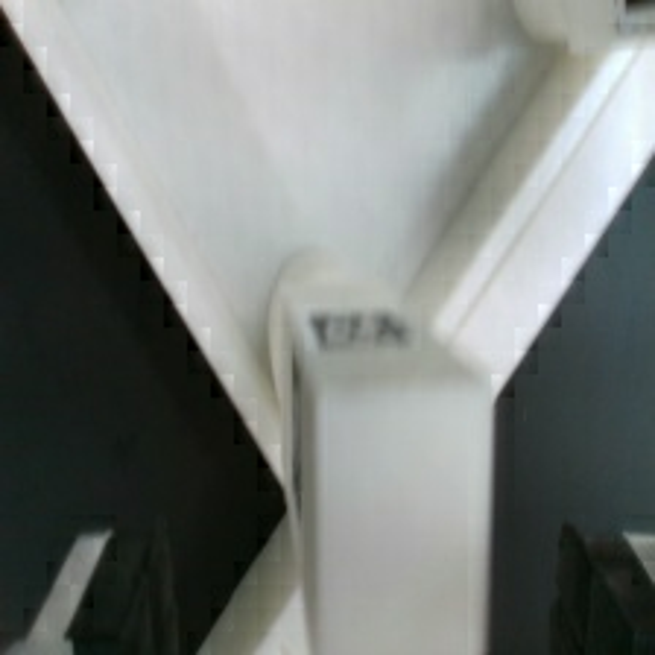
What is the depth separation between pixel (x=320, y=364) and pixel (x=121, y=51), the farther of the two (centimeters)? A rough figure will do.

6 centimeters.

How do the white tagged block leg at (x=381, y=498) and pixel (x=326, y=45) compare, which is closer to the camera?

The white tagged block leg at (x=381, y=498).

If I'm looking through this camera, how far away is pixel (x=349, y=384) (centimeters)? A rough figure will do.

7 centimeters.

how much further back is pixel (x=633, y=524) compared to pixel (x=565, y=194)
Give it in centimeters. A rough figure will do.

6 centimeters.

